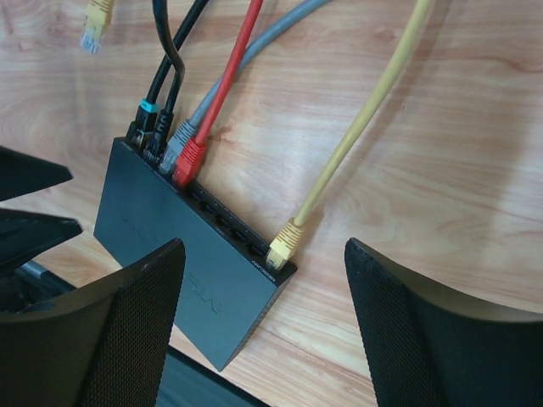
Q1. Work out how far the surface at (87, 393) is from the surface at (282, 317). [cm]
A1. 16.4cm

Q2. Based on this photo, what's the distance between the surface at (374, 357) and the surface at (430, 95)? [cm]
A2. 11.4cm

Q3. Please report the distance between the lens and the surface at (260, 181). [cm]
A3. 20.6cm

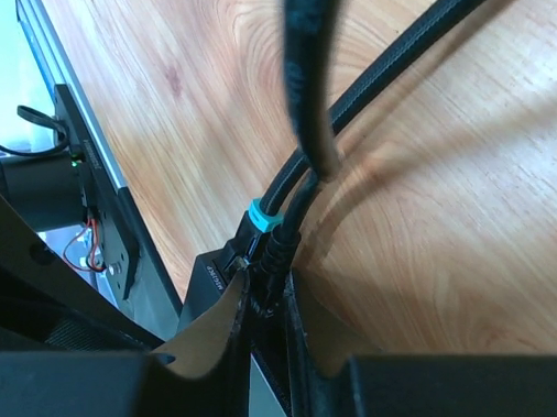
Q4. Work out how far the surface at (8, 128) is from the surface at (357, 106). [cm]
A4. 68.9cm

Q5. Based on this photo, what's the distance between the surface at (468, 95) and the surface at (458, 56)? [cm]
A5. 0.8cm

Q6. Please report the distance between the lens and the surface at (468, 95). [cm]
A6. 8.9cm

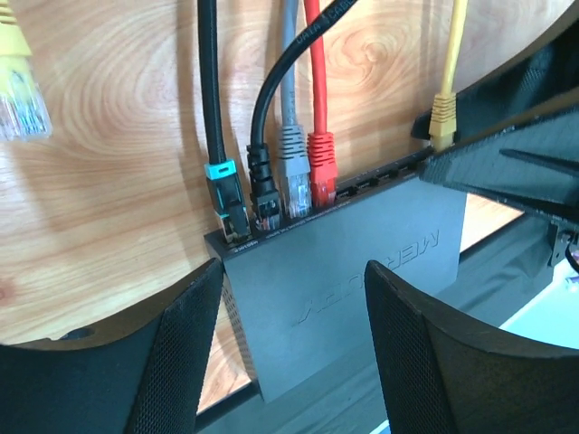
Q7. Work out how far the surface at (294, 302) is from the surface at (148, 294). [cm]
A7. 6.8cm

Q8. Based on this photo, what's the distance between the surface at (408, 137) and the surface at (442, 86)? [cm]
A8. 3.5cm

Q9. Please report the distance between the lens and the surface at (294, 302). [cm]
A9. 17.5cm

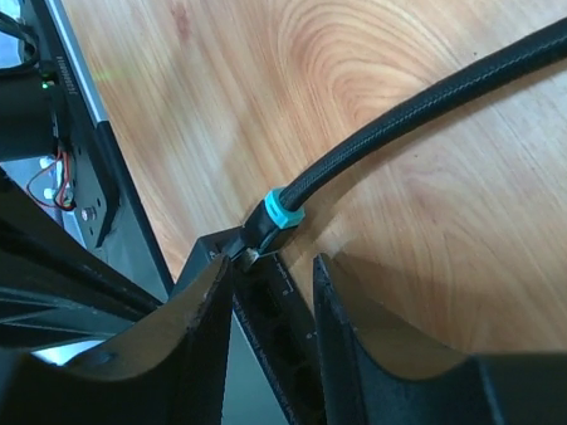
Q10. Work out how far the surface at (265, 10) is from the surface at (137, 394). [cm]
A10. 12.8cm

Q11. Based on this photo, what's the distance between the surface at (152, 96) and the surface at (516, 322)? [cm]
A11. 18.7cm

Q12. Please report the distance between the lens and the surface at (180, 127). [cm]
A12. 21.4cm

